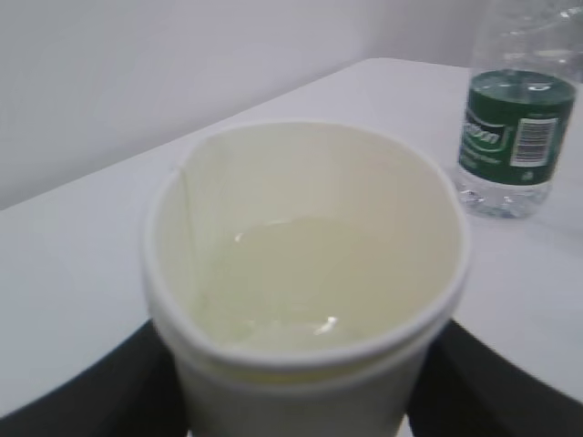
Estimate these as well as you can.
### Estimate, in the real 3D scene, the distance from point (169, 35) to the bottle at (514, 127). Reply in plain English.
Around 30.8 cm.

### Which is closest to the camera between the bottle at (514, 127) and point (169, 35)? Reply in plain English.
It looks like the bottle at (514, 127) is nearer.

### Answer this for the image: point (244, 105) closer to the camera than point (39, 208)? Answer yes or no.
No

### Report the depth value at point (109, 120). Reply in plain English.
It's 40.9 cm away.

### How far back from the lens is point (124, 276)? Reply in plain English.
It's about 26.3 cm away.

